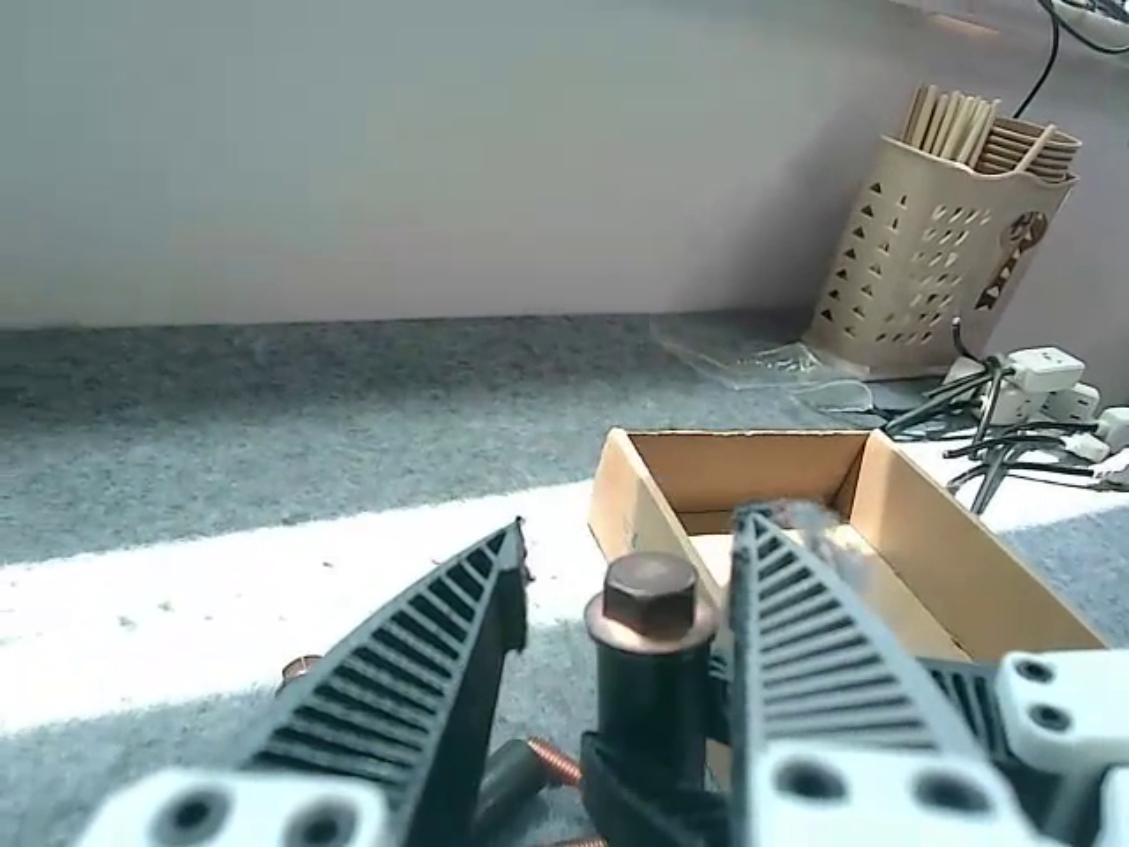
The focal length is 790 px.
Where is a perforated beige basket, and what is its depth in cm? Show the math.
Location: (942, 237)
Endpoints: (888, 379), (974, 172)
Size in the image = sqrt((974 - 888)**2 + (379 - 172)**2) = 224 px
Actual size ~ 15.5 cm
Depth = focal length * actual size / size in the image = 790 * 15.5 / 224 = 54.7 cm
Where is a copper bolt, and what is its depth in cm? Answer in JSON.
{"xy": [561, 768], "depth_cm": 25.4}
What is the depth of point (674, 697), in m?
0.124
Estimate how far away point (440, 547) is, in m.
0.337
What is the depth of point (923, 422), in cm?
54.7
